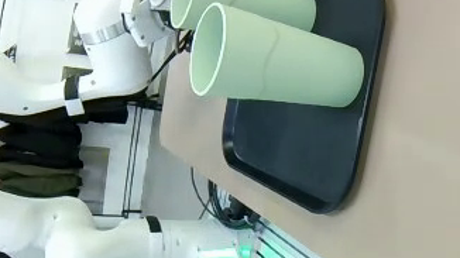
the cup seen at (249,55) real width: 7.3 centimetres.
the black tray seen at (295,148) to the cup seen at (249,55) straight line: 20.3 centimetres.
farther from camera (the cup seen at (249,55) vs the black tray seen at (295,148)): The black tray.
